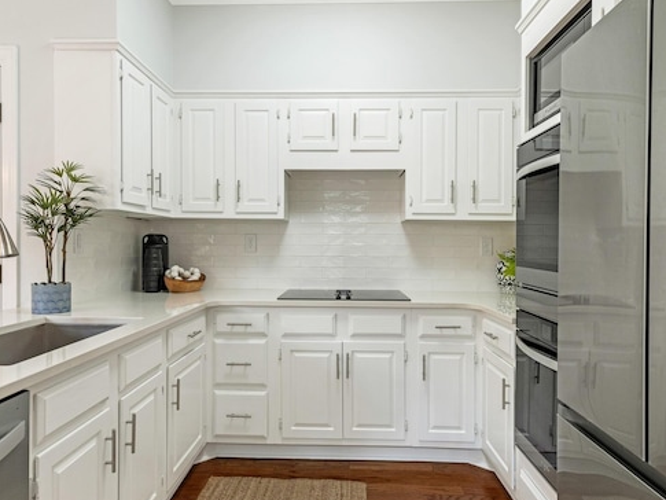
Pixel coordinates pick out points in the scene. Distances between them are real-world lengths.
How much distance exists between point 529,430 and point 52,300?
196 cm

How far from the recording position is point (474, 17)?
11.9ft

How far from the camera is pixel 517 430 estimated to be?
206cm

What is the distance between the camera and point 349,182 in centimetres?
382

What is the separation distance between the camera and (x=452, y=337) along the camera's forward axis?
3216 mm

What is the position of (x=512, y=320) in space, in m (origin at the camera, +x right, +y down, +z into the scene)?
(0.77, 0.31, 2.46)

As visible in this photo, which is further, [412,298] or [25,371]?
[412,298]

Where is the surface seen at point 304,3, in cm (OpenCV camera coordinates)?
(-19, -159, 361)

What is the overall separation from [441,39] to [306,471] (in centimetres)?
277

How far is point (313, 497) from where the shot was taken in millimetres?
2707

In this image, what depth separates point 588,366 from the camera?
3.48 ft

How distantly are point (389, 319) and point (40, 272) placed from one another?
186cm

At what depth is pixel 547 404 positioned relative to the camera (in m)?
1.75

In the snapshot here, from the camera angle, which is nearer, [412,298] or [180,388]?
[180,388]

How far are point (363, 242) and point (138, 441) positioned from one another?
2153mm

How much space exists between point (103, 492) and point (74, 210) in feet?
4.31

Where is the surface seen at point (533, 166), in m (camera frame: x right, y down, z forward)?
(0.63, -0.26, 1.82)

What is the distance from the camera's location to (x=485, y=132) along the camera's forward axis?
3.53m

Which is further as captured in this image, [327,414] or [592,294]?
[327,414]

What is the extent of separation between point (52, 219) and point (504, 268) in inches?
105

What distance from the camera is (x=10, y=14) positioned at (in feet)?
8.46

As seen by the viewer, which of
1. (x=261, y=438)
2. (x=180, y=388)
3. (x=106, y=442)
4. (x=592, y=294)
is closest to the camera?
(x=592, y=294)

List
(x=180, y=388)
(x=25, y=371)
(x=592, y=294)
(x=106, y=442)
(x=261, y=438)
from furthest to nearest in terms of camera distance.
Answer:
(x=261, y=438)
(x=180, y=388)
(x=106, y=442)
(x=25, y=371)
(x=592, y=294)
